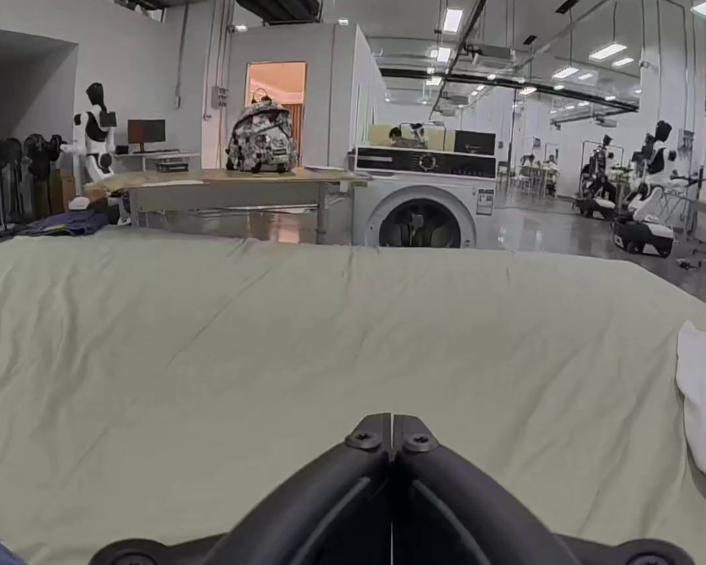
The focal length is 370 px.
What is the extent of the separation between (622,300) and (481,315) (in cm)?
34.7

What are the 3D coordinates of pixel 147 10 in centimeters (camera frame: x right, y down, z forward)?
(-370.7, -454.0, 469.1)

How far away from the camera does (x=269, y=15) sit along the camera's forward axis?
5037mm

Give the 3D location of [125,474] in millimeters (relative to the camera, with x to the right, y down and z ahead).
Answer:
(-211, 177, 276)

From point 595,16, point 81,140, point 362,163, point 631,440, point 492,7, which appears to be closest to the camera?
point 631,440

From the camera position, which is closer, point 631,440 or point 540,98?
point 631,440

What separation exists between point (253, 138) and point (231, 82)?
19.303ft

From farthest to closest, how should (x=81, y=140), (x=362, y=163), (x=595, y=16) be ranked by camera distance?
(x=595, y=16), (x=81, y=140), (x=362, y=163)

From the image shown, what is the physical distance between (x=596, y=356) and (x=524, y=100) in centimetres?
800.3

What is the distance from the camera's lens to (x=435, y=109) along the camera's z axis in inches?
284.51

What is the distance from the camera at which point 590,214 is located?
223.89 inches

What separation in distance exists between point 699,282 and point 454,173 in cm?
309.1

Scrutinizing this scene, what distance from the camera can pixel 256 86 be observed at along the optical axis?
6.308m

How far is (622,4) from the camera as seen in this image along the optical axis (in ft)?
14.611

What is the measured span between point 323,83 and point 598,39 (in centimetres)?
612.0

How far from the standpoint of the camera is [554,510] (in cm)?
24.7

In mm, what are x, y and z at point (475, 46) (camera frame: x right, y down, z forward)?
(2621, -5211, 6825)

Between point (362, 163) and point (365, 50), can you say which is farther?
point (365, 50)

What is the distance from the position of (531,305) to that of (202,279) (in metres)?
0.638

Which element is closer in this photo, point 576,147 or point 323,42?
point 323,42

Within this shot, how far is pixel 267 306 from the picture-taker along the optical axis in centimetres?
61.9

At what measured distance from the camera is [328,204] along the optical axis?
4.987ft

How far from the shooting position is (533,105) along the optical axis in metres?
6.618
